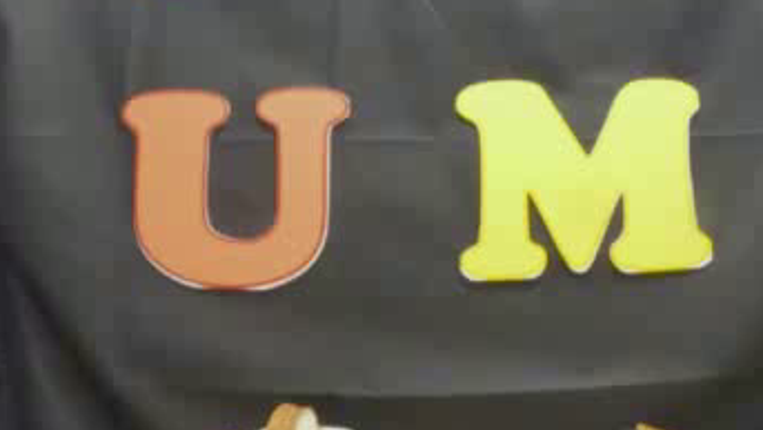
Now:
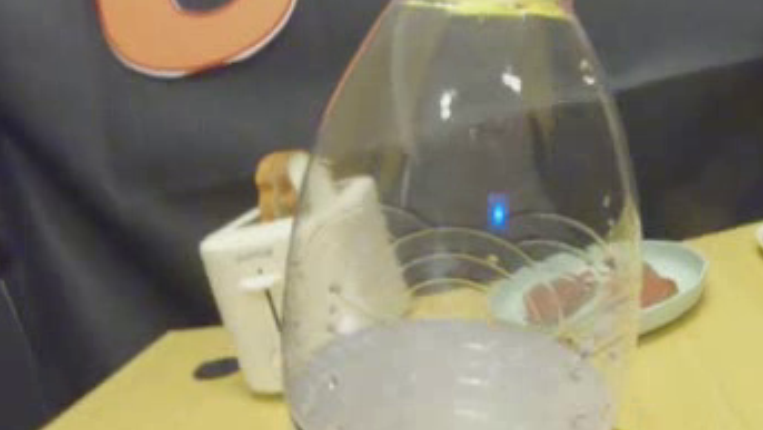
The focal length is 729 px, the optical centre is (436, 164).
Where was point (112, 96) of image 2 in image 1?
[130, 282]
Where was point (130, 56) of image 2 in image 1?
[155, 256]
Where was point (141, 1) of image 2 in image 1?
[176, 207]
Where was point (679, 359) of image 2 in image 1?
out of view
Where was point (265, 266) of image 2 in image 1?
out of view
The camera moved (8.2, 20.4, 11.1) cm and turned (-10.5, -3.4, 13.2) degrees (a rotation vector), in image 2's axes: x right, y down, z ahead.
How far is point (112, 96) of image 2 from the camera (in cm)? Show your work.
Match in image 1: (130, 282)
Lens distortion: too large to triangulate
Estimated depth ≈ 85.8 cm
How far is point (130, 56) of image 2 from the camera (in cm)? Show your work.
Match in image 1: (155, 256)
Lens distortion: too large to triangulate
Estimated depth ≈ 85.4 cm
